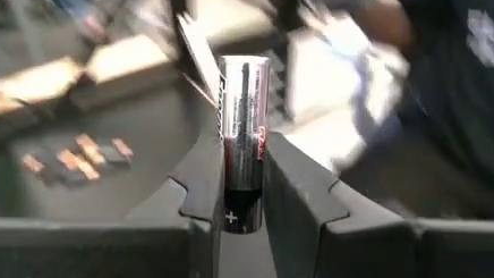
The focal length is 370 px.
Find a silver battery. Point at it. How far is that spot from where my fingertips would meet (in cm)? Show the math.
Where the fingertips would meet: at (242, 152), depth ≈ 11.0 cm
Silver battery: at (244, 68), depth ≈ 10.2 cm
Ahead = object depth − fingertip depth = 10.2 − 11.0 = -0.8 cm
Right of the fingertips ≈ 0.0 cm
Down from the fingertips ≈ -2.5 cm
Total distance = √(ahead² + right² + down²) = √((-0.8)² + 0.0² + (-2.5)²) = 2.6 cm
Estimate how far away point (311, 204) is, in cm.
6.5
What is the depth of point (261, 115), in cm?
10.0
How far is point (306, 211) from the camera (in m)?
0.07
